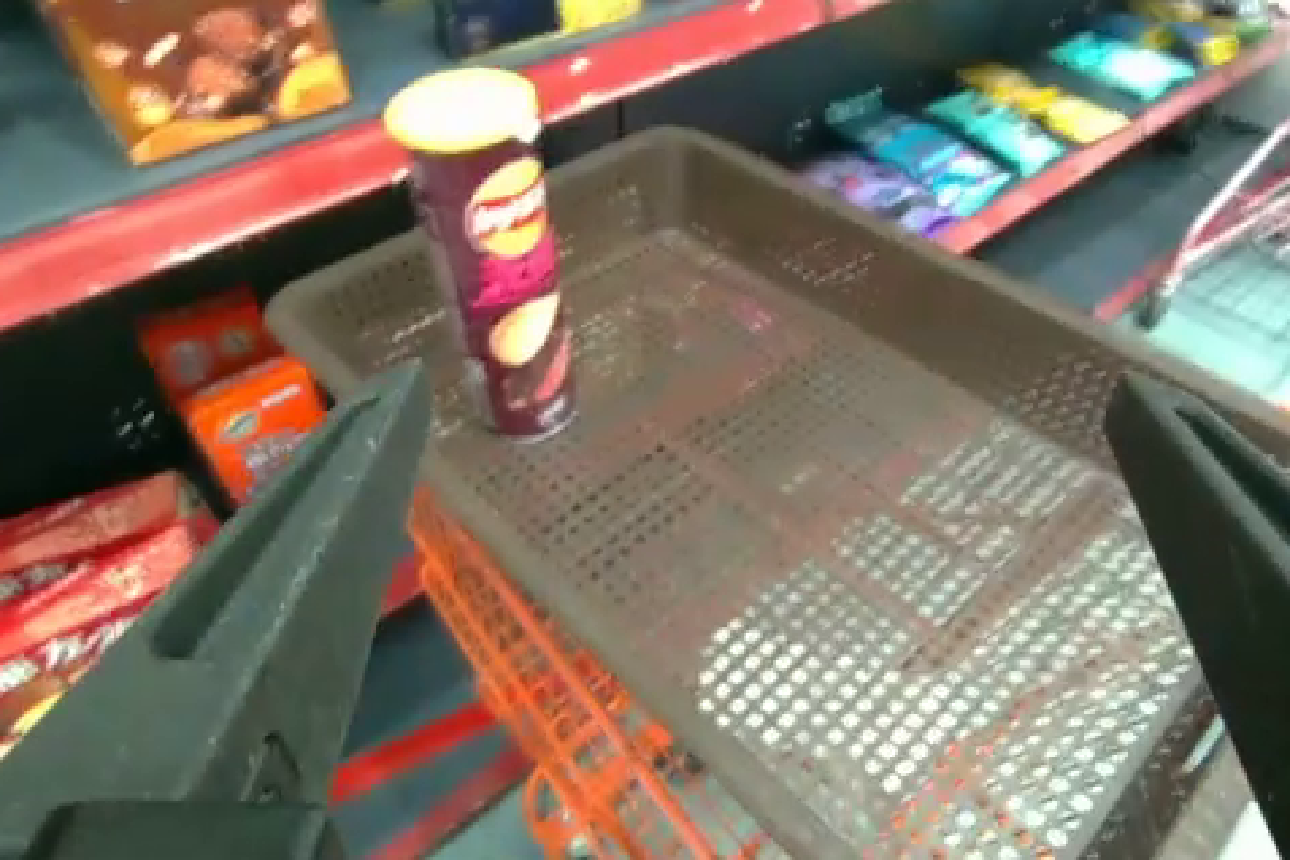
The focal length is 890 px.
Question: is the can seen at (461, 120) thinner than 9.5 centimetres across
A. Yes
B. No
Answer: A

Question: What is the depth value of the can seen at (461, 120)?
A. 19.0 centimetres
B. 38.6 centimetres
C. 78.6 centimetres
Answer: B

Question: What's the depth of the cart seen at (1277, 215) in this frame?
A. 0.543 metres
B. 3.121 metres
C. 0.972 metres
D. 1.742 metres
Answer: D

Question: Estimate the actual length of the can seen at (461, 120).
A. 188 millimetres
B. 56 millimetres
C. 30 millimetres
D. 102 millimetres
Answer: A

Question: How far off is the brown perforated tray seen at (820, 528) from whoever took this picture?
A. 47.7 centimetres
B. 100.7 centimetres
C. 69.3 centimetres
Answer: A

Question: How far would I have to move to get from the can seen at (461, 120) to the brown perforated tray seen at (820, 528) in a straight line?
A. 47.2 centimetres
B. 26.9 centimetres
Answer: B

